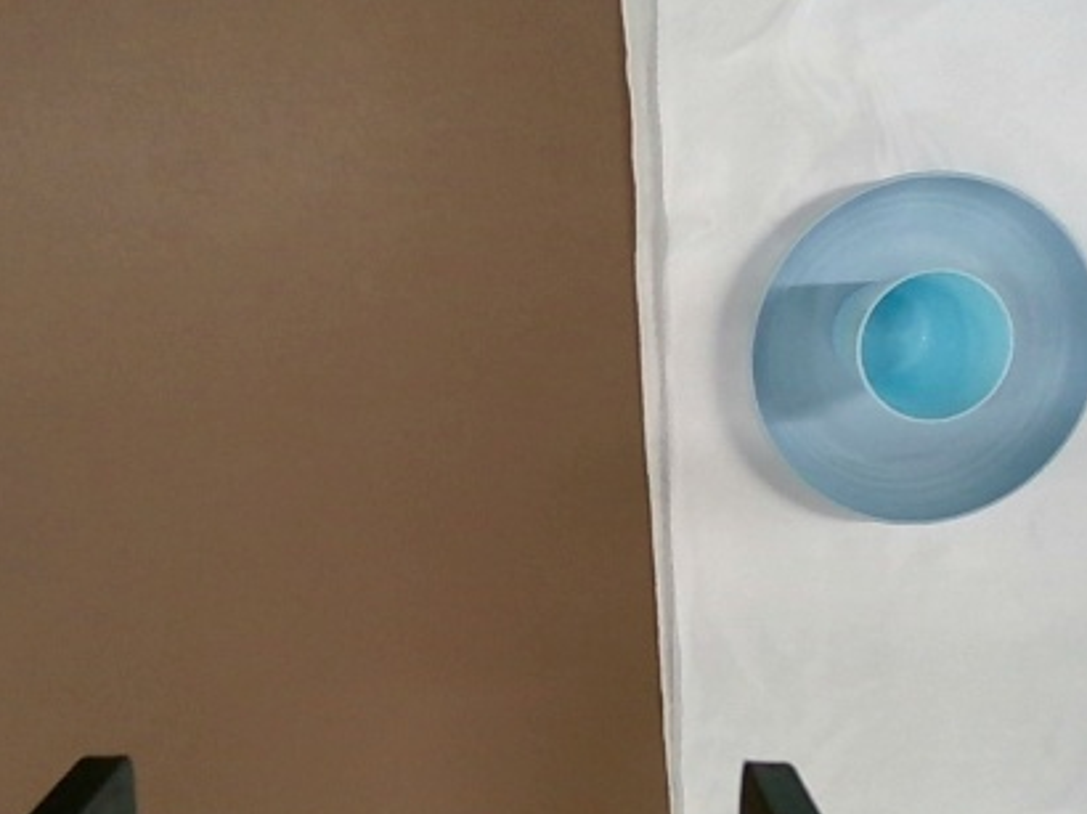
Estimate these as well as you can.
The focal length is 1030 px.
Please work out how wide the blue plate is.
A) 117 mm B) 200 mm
B
